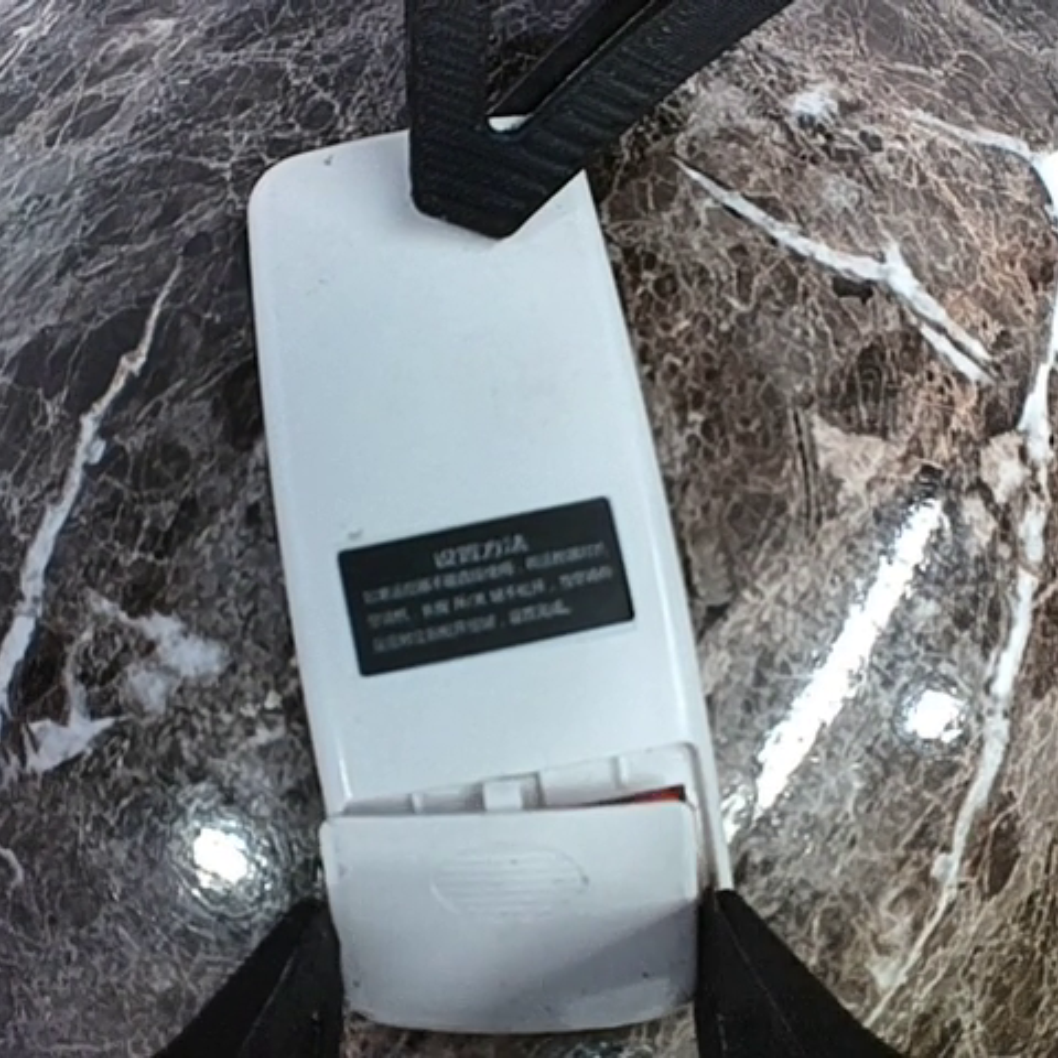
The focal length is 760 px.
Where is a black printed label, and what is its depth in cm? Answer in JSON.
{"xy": [527, 578], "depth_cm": 9.8}
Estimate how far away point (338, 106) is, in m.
0.133
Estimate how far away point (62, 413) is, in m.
0.122
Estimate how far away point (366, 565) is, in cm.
9.8
